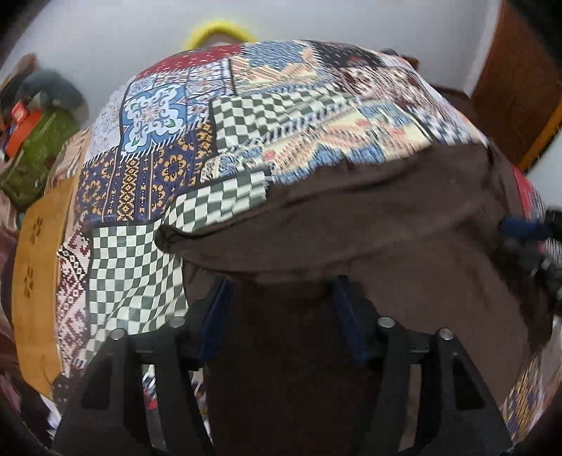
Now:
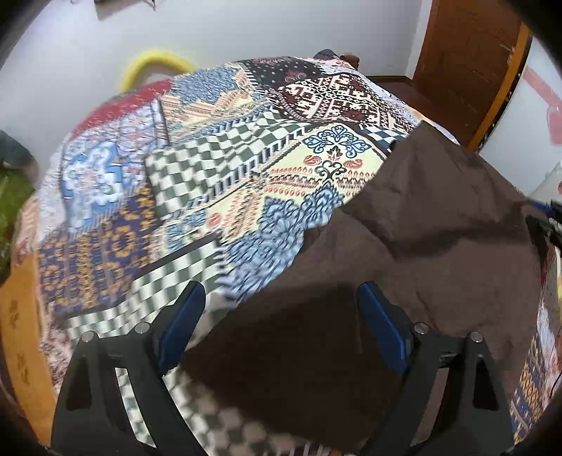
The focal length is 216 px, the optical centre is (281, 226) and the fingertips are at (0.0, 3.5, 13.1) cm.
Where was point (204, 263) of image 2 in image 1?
[253, 187]
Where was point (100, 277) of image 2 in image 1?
[143, 196]
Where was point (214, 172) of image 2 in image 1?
[274, 120]
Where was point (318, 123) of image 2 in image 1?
[372, 98]
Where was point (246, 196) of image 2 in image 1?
[300, 141]
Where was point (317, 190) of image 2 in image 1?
[363, 146]
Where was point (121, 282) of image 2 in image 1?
[161, 203]
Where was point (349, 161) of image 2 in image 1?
[394, 129]
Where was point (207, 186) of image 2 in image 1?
[266, 130]
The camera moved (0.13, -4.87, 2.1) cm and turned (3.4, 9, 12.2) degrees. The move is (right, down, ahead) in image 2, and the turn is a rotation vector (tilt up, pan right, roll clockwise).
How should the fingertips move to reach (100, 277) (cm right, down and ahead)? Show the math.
Match in image 1: (143, 196)
Lens distortion: too large to triangulate
Depth by eye ≈ 20.2 cm
Right of the camera ≈ -23.6 cm
Down from the camera ≈ 6.7 cm
From the fingertips = (right, down, depth) - fingertips = (-23.6, 6.7, 20.2) - (0.0, 3.5, 13.1) = (-23.6, 3.2, 7.1) cm
Would closing now pinch that exact spot? no
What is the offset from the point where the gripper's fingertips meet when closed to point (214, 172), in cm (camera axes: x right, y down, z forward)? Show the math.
Match in image 1: (274, 120)
Lens distortion: too large to triangulate
Depth by eye ≈ 23.2 cm
Right of the camera ≈ -7.7 cm
Down from the camera ≈ -6.1 cm
From the fingertips = (right, down, depth) - fingertips = (-7.7, -6.1, 23.2) - (0.0, 3.5, 13.1) = (-7.7, -9.6, 10.1) cm
Would closing now pinch that exact spot? no
